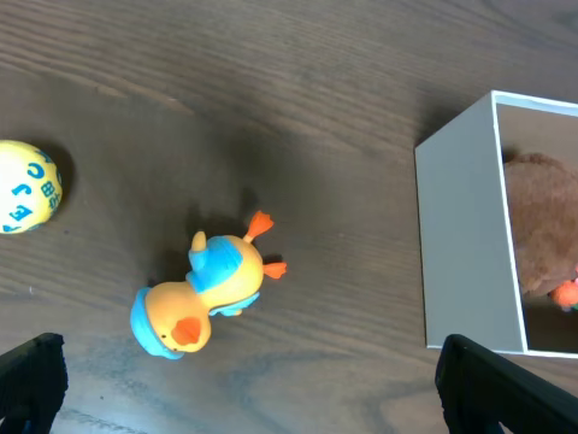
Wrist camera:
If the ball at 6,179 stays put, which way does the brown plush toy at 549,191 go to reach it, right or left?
left

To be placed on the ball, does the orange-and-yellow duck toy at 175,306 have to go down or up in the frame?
up

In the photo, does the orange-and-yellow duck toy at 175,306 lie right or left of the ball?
right

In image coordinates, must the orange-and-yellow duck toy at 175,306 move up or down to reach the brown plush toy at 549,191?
up

